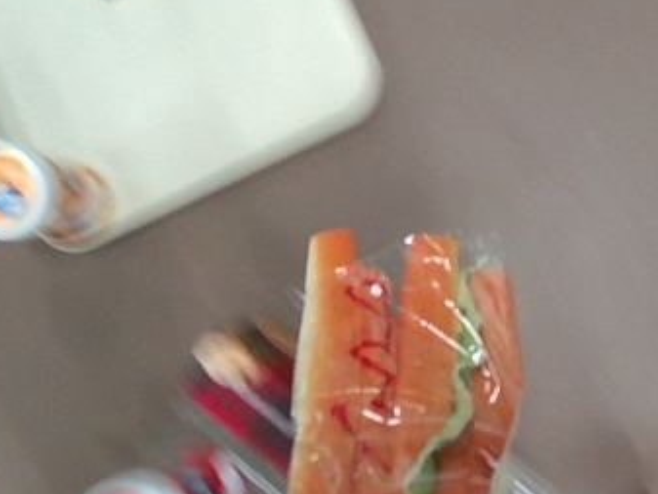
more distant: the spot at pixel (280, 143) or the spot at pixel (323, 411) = The spot at pixel (280, 143).
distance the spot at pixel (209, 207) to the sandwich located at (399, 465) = 43.6 cm.
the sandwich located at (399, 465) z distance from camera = 12.1 cm.
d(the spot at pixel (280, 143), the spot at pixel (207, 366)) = 17.6 cm.
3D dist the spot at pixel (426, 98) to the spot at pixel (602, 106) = 11.8 cm.
